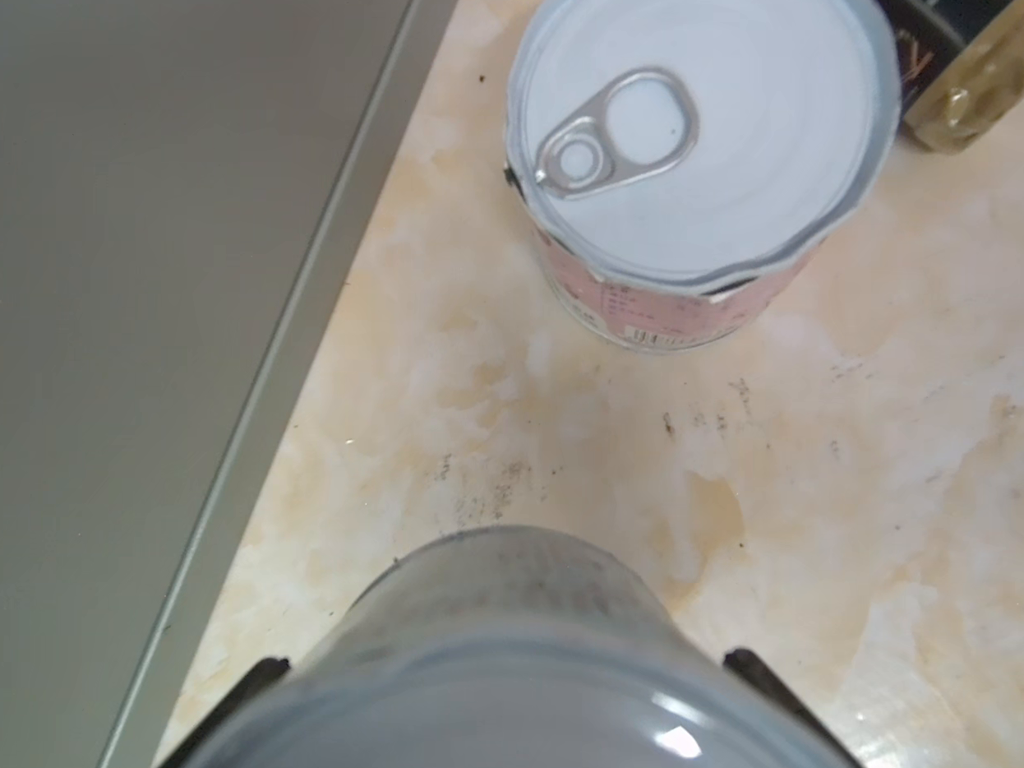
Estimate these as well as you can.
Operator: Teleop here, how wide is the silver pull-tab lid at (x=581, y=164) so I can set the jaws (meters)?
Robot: 0.019 m
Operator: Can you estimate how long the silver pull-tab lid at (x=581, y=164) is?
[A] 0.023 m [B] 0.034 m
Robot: B
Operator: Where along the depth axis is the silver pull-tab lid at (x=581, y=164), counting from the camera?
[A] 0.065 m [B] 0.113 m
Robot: B
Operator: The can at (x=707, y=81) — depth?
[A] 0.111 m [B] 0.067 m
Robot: A
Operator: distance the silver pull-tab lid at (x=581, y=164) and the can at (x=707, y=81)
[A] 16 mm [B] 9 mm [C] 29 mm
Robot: C
